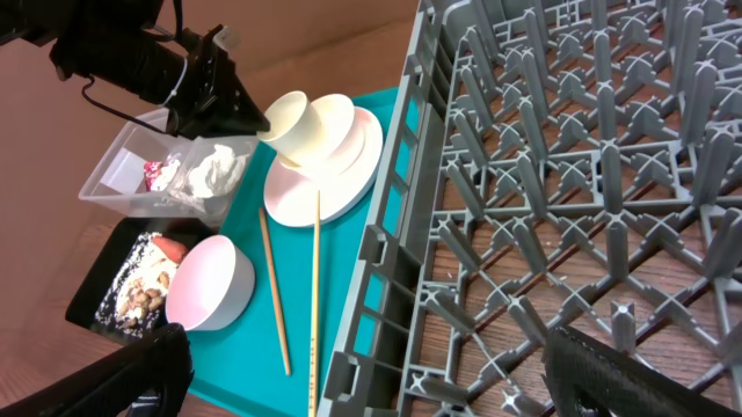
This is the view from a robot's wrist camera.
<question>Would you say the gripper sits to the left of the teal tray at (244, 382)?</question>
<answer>No.</answer>
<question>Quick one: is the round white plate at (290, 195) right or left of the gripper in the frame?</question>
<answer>left</answer>
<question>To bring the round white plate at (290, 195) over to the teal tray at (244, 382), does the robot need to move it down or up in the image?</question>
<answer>down</answer>
